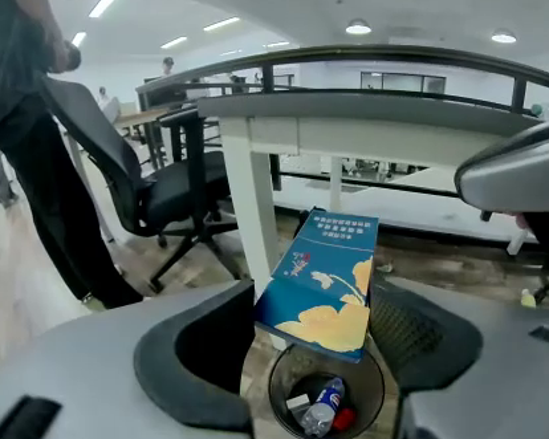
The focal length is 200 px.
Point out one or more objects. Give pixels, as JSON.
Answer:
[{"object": "plastic bottle", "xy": [321, 406]}]

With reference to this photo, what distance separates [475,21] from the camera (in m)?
1.870

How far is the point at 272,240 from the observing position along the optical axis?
1.229ft

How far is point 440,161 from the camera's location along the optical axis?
158 mm

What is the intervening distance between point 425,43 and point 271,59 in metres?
6.713

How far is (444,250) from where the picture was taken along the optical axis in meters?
0.895

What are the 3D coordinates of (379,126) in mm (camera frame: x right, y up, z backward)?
(105, 92, -169)

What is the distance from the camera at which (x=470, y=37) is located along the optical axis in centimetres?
251.0

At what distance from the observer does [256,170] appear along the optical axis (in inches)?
11.14

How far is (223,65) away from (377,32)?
20.508 feet

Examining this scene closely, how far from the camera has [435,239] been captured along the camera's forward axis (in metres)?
0.954

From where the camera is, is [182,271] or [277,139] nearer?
[277,139]

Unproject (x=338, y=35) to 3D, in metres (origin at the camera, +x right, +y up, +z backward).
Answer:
(1.751, 5.576, -4.313)

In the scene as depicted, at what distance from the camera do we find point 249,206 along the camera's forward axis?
317 millimetres

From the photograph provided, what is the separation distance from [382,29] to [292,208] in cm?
657.0

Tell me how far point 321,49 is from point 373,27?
5.947m

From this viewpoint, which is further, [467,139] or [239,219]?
[239,219]

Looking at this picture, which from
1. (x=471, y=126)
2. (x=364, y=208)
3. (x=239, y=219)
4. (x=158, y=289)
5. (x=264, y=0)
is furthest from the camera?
(x=264, y=0)
